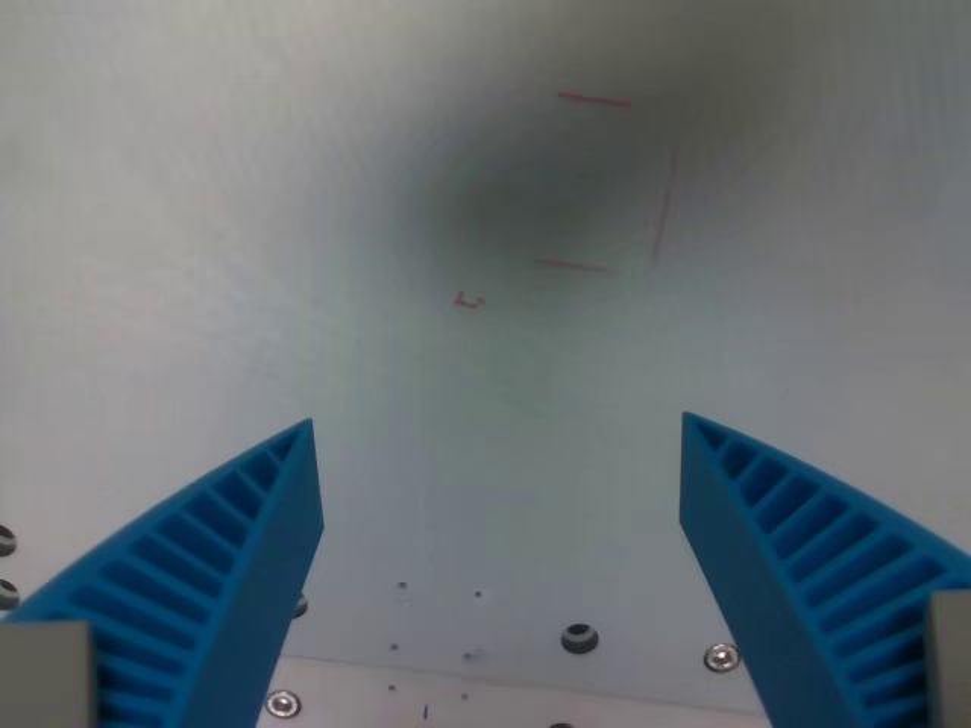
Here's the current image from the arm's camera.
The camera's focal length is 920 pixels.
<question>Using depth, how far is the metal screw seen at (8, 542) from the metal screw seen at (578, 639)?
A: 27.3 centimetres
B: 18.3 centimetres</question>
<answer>A</answer>
